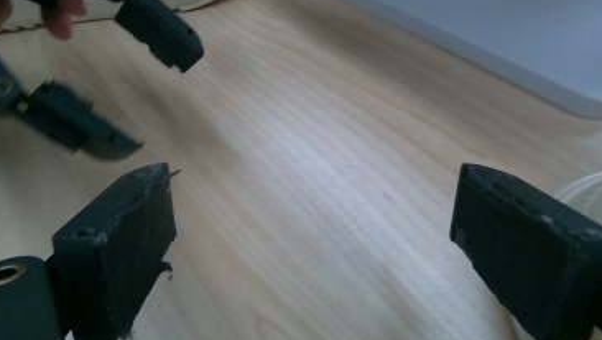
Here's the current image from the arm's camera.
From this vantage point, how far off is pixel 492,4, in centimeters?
21.3 cm.
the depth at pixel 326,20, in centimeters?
23.3 cm.
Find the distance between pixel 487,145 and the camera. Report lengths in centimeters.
17.8 cm.
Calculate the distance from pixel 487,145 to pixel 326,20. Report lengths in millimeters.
126 mm.
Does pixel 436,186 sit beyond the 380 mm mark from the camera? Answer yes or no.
No.
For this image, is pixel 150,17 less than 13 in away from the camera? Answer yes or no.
Yes.
